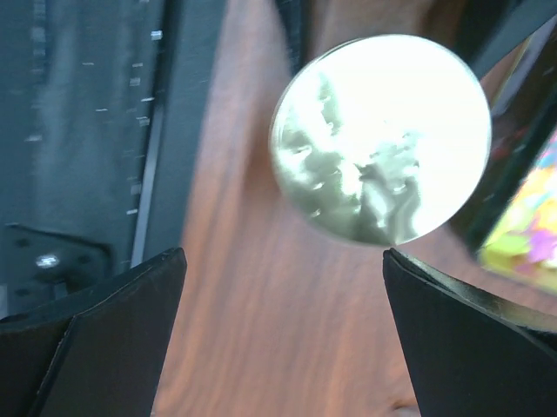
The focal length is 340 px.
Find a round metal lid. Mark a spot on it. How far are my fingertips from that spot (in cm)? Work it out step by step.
Where the fingertips would meet: at (282, 255), depth ≈ 14.9 cm
Round metal lid: at (381, 126), depth ≈ 13.0 cm
Forward = object depth − fingertip depth = 13.0 − 14.9 = -1.9 cm
Right of the fingertips ≈ 3.8 cm
Down from the fingertips ≈ -5.1 cm
Total distance = √(forward² + right² + down²) = √((-1.9)² + 3.8² + (-5.1)²) = 6.6 cm
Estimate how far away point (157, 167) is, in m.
0.228
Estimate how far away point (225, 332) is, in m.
0.258
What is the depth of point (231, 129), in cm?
20.3
